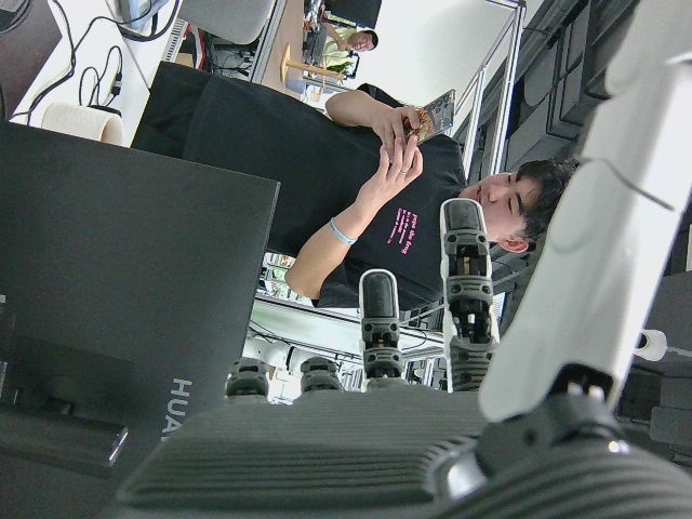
Compare the depth of the spot at (182, 265) and the spot at (385, 212). Which is farther?
Answer: the spot at (385, 212)
whether the spot at (270, 123) is farther from the viewer than the spot at (127, 308)
Answer: yes
need distance the spot at (11, 148) to the spot at (270, 123)
Answer: 0.722 m
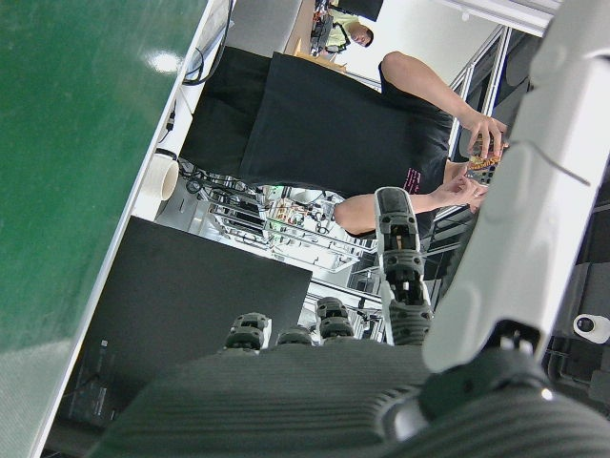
whether the spot at (413, 259) is farther from the viewer than the spot at (203, 408)
Answer: yes
need distance the spot at (237, 421) to the spot at (178, 427)
Answer: 0.011 m
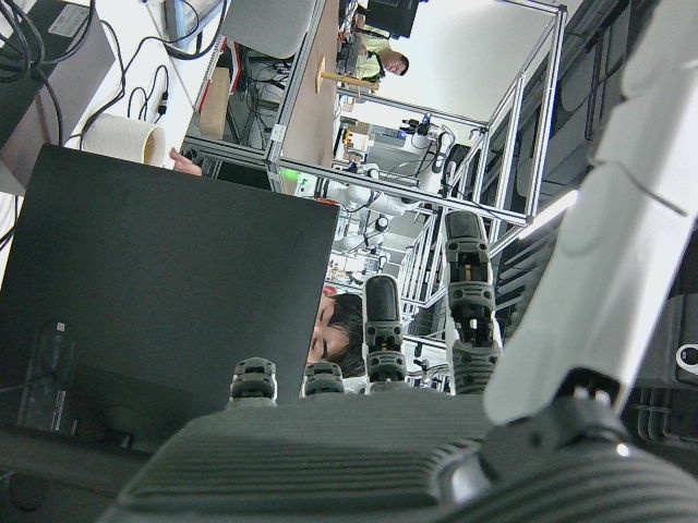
whether the spot at (146, 123) is farther from the viewer than the spot at (602, 427)
Answer: yes
need distance the spot at (481, 337) to the spot at (602, 427)
Answer: 0.115 m
